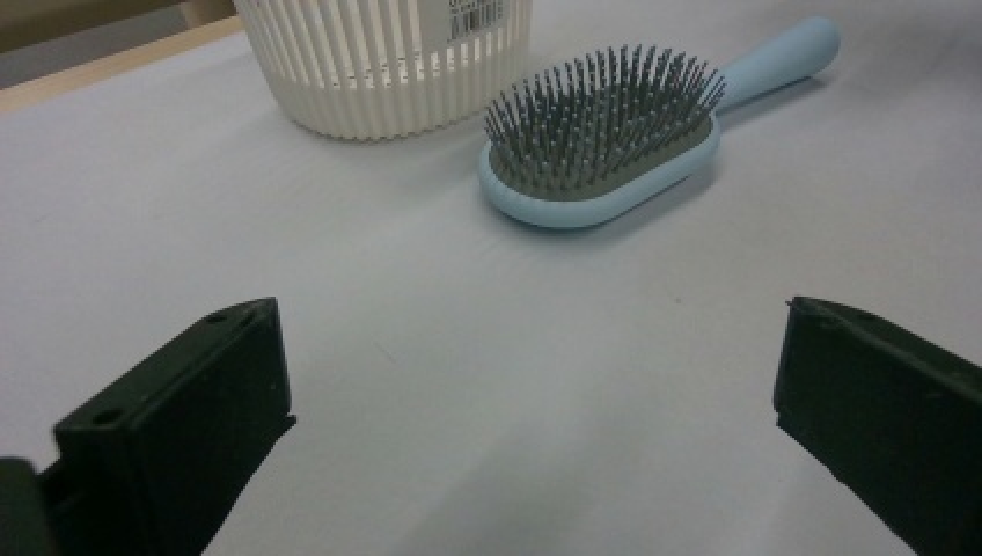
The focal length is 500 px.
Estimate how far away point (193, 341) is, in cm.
7.3
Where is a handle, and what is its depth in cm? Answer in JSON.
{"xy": [793, 56], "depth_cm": 27.8}
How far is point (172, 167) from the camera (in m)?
0.251
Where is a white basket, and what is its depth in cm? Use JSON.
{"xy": [383, 68], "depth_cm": 22.6}
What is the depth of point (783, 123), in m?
0.269
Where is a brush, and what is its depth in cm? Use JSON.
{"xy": [601, 130], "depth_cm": 21.4}
